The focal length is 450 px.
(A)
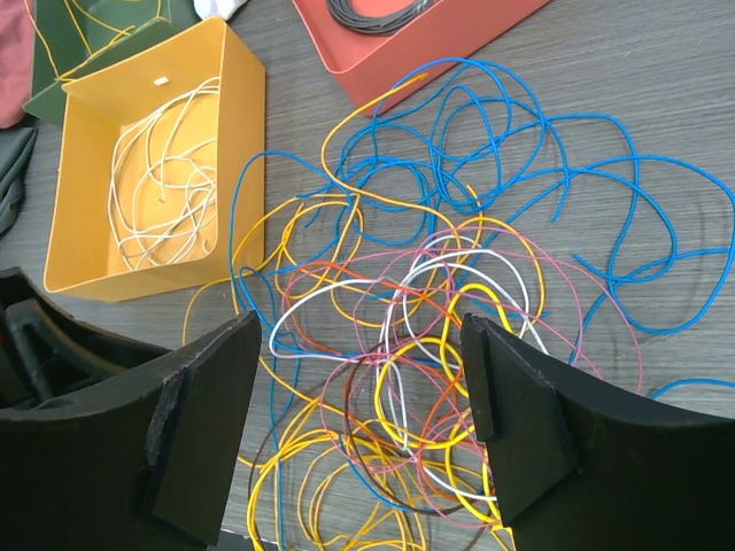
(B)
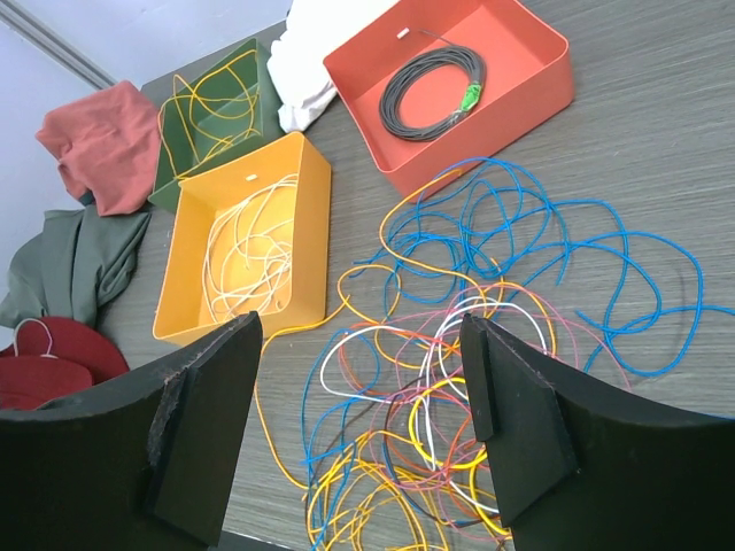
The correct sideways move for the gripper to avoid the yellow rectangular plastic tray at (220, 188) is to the right.
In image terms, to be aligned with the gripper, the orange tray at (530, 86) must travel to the left.
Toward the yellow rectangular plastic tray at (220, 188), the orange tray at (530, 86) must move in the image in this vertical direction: down.
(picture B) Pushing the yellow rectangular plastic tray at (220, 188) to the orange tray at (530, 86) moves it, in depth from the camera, closer
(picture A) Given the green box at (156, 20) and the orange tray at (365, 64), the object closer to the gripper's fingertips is the orange tray.
